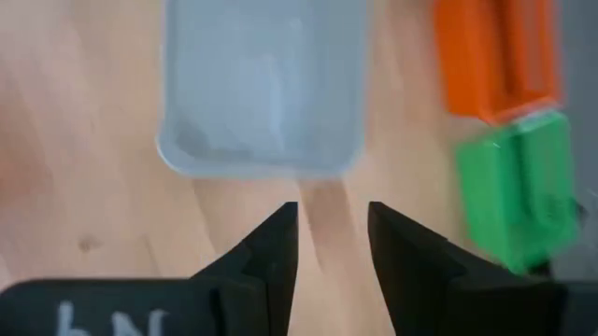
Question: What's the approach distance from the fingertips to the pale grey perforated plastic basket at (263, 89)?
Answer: Roughly 7.5 inches.

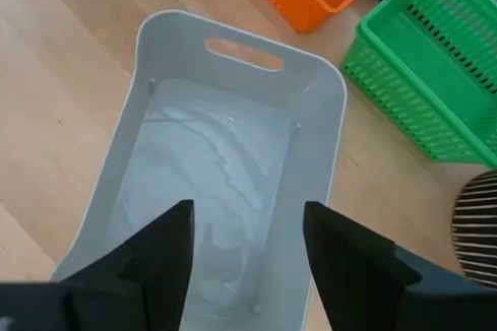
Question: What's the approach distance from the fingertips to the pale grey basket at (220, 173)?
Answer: Roughly 6.0 inches.

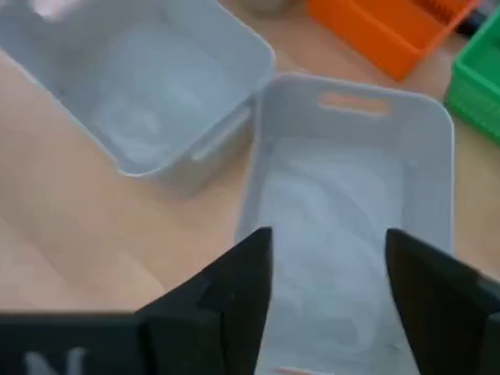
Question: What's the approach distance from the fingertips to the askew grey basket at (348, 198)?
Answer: Roughly 7.0 inches.

